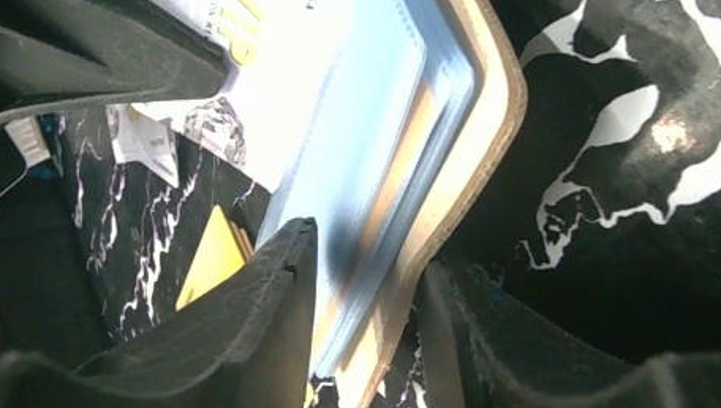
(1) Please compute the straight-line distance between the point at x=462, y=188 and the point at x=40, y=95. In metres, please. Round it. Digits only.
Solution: 0.15
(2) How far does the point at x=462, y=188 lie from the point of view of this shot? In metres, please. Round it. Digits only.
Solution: 0.11
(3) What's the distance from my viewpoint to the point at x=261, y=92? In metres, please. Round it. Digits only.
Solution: 0.19
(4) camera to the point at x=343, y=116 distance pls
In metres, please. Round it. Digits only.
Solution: 0.15
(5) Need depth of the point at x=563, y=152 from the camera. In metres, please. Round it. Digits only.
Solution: 0.12
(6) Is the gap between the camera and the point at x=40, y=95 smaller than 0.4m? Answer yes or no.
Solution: Yes
